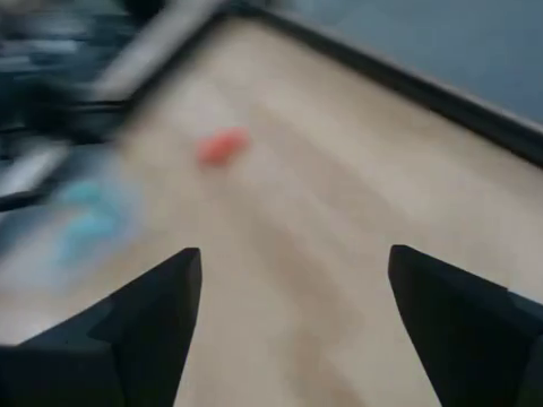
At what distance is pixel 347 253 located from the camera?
0.352 meters

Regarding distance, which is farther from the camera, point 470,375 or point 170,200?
point 170,200

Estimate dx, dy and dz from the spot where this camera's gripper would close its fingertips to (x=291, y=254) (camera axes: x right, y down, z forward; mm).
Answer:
(12, 35, 270)

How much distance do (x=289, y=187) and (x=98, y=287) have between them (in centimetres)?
29.2

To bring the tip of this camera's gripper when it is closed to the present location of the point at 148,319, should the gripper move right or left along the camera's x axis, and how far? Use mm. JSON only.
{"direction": "left", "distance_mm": 32}

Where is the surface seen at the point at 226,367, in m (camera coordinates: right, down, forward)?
(-0.043, 0.160, 0.355)

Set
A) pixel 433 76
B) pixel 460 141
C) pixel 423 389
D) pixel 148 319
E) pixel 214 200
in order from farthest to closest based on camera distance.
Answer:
pixel 214 200 → pixel 433 76 → pixel 460 141 → pixel 423 389 → pixel 148 319

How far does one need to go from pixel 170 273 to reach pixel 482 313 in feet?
0.215

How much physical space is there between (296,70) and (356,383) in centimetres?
38.4

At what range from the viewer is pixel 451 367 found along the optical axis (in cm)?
7.9

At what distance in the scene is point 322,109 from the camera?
447 mm

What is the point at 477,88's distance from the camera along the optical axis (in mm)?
367

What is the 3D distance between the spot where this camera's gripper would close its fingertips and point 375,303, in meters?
0.237

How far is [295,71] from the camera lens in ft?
1.630

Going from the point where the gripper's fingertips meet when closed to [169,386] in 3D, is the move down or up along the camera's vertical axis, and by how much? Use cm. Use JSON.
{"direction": "down", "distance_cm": 2.4}

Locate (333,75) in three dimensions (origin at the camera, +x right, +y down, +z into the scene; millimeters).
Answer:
(78, -163, 464)

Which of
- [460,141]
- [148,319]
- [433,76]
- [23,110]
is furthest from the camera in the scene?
[23,110]

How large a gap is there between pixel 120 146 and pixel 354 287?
1.526ft

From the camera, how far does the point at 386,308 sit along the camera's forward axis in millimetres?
315

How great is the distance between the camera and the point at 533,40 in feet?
1.201

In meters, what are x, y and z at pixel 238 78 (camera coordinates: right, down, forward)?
(-0.050, -0.188, 0.549)

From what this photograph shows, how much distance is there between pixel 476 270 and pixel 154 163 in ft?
1.450

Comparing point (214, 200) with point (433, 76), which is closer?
point (433, 76)

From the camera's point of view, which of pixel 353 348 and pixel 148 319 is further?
pixel 353 348

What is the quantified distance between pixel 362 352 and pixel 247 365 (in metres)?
0.111

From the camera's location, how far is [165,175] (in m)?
0.525

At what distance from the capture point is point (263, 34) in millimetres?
568
